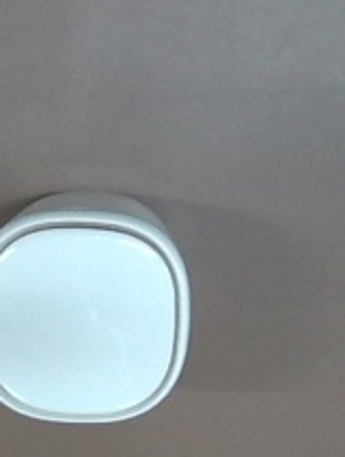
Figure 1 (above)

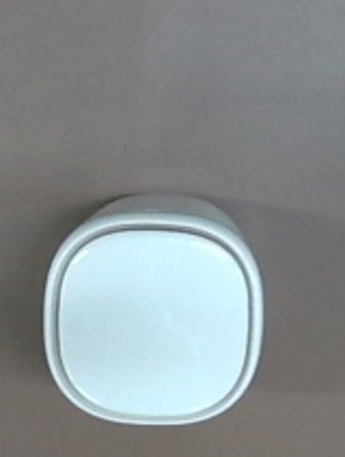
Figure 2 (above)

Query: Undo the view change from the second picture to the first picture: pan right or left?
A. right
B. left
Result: B.
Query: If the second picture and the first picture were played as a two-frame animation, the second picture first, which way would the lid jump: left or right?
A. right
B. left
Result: B.
